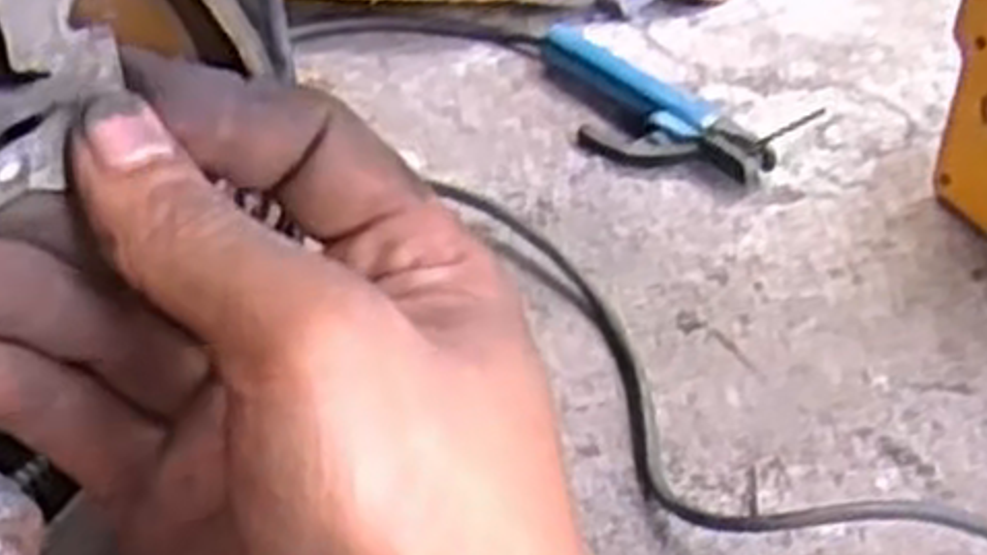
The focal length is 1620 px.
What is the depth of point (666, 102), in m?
1.129
